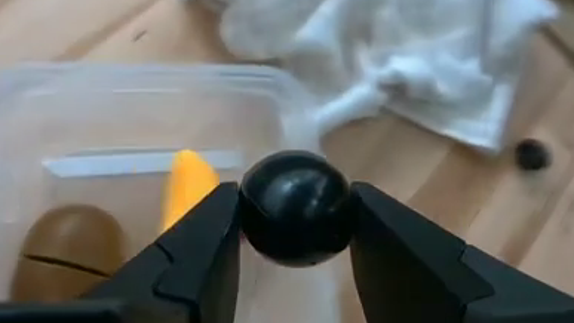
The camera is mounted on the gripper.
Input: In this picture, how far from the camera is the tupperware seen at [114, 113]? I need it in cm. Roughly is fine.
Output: 30
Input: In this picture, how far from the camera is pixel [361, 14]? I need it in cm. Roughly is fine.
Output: 32
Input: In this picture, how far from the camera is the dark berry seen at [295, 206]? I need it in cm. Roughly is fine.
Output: 10
